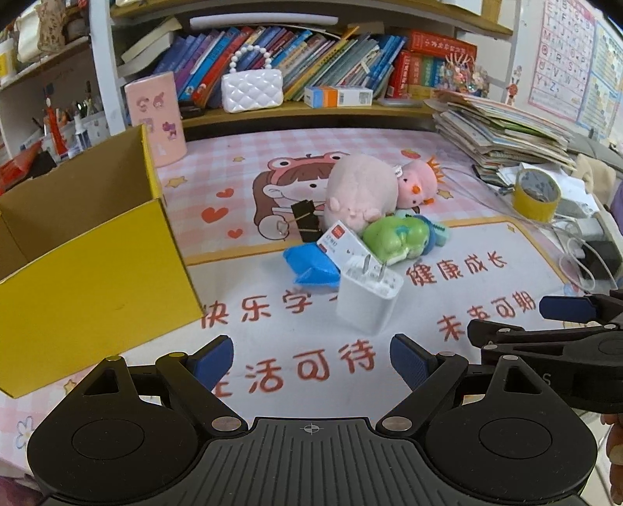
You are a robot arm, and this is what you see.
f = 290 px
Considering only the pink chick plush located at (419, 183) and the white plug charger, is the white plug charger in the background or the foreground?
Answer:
the foreground
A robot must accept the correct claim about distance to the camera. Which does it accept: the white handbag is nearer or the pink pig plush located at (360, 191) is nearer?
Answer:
the pink pig plush is nearer
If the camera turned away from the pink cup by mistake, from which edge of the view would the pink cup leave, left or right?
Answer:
left
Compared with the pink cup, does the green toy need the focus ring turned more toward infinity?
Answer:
no
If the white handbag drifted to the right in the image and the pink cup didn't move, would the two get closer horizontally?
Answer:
no
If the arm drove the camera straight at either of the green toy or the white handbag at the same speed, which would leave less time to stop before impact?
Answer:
the green toy
